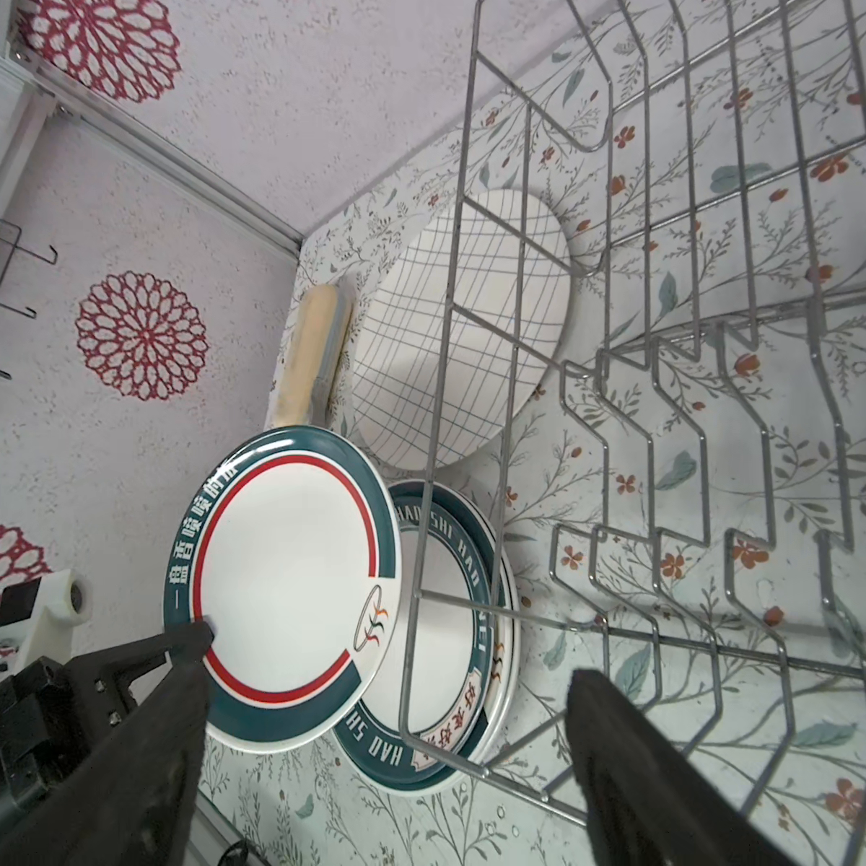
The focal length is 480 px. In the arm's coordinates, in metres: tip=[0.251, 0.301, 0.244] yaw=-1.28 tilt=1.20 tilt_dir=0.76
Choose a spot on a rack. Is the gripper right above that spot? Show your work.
Rack: at (699, 340)
Spot straight below the gripper: (758, 702)
Error right in the image ≈ 0.031 m, ignoring height (the point only appears left of the landing spot because of the viewpoint)
Error up in the image ≈ 0.173 m
Image right, in the arm's axes = (cos(yaw), sin(yaw)) = (cos(-1.28), sin(-1.28)) = (0.287, -0.958)
Image up, in the arm's axes = (-sin(yaw), cos(yaw)) = (0.958, 0.287)
Move = error right × image right + error up × image up = 0.031 × (0.287, -0.958) + 0.173 × (0.958, 0.287) = (0.175, 0.020) m
New position = tip + move = (0.251, 0.301) + (0.175, 0.020) = (0.426, 0.321) m
Length of the move = √(0.175² + 0.020²) = 0.176 m
Lined up (within 0.02 m)? 0.176 ≥ 0.02, so no
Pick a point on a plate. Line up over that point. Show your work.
Plate: at (286, 566)
Spot straight below the gripper: (758, 702)
Error right in the image ≈ -0.203 m
Error up in the image ≈ 0.078 m
Image right, in the arm's axes = (cos(yaw), sin(yaw)) = (cos(-1.28), sin(-1.28)) = (0.287, -0.958)
Image up, in the arm's axes = (-sin(yaw), cos(yaw)) = (0.958, 0.287)
Move = error right × image right + error up × image up = -0.203 × (0.287, -0.958) + 0.078 × (0.958, 0.287) = (0.016, 0.217) m
New position = tip + move = (0.251, 0.301) + (0.016, 0.217) = (0.267, 0.518) m
Length of the move = √(0.016² + 0.217²) = 0.218 m
Lined up before the move (within 0.02 m)? 0.218 ≥ 0.02, so no
